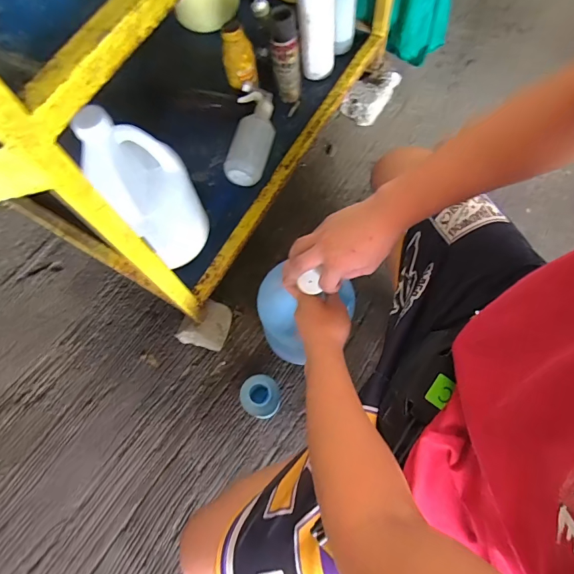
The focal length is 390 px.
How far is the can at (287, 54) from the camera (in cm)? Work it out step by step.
Endpoints: (280, 5), (289, 103)
Physical span ≈ 19.0 cm
Span in pixels = √((289 - 280)² + (103 - 5)²) = 98 px
Distance = focal length × physical span / span in pixels = 390 × 19.0 / 98 = 75.6 cm
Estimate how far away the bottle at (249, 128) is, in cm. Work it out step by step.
Endpoints: (261, 88), (240, 186)
Physical span ≈ 19.3 cm
Span in pixels = √((261 - 240)² + (186 - 88)²) = 100 px
Distance = focal length × physical span / span in pixels = 390 × 19.3 / 100 = 75.3 cm
